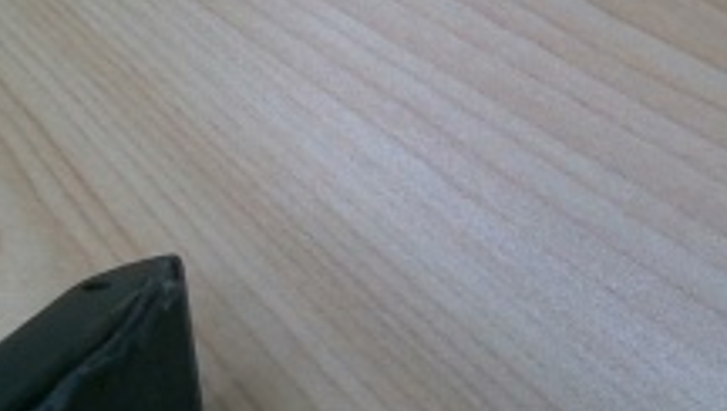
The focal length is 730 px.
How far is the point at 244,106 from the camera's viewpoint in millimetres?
128

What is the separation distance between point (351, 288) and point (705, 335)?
0.052 metres

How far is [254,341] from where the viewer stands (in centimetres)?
10.9

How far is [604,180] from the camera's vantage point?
0.370 ft

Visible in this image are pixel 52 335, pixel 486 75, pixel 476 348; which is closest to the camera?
pixel 52 335

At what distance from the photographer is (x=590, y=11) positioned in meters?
0.128

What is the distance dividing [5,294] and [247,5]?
63mm

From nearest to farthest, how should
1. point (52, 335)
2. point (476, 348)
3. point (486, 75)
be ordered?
point (52, 335)
point (476, 348)
point (486, 75)

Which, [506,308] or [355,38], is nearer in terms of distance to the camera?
[506,308]

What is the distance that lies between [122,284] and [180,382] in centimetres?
1.3

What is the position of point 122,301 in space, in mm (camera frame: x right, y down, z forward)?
(-24, 10, 77)

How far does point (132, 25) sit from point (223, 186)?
39 mm

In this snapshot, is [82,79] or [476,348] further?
[82,79]

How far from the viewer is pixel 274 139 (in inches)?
4.88

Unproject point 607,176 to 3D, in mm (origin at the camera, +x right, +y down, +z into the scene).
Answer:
(39, -5, 113)

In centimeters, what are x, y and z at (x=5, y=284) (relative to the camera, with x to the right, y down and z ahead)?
(-5.3, 1.2, 11.8)

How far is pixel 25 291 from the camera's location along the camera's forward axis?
0.384 ft

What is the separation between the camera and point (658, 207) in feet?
0.359

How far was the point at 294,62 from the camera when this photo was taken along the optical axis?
0.131 m

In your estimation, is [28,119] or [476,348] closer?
[476,348]

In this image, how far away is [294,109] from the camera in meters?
0.126
